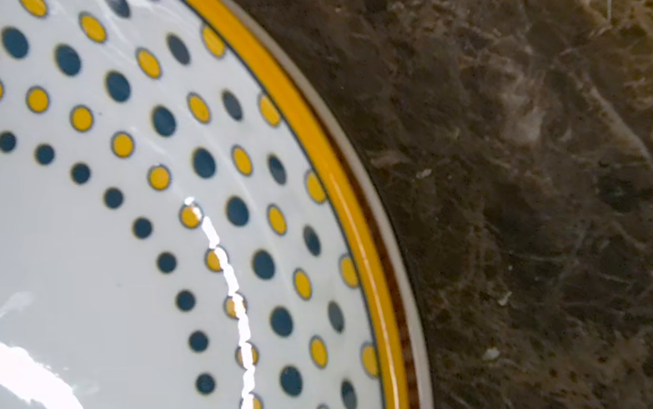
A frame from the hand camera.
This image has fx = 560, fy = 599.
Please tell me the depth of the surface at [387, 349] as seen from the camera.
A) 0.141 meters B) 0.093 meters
B
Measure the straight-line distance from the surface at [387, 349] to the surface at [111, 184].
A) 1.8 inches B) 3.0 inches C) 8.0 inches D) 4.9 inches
B
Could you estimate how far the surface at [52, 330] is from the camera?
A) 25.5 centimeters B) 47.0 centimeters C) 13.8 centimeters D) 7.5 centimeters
C
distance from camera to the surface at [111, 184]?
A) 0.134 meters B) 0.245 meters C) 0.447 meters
A
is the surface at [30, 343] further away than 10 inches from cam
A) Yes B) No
B
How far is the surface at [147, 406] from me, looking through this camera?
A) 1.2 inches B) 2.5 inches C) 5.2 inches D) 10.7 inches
C
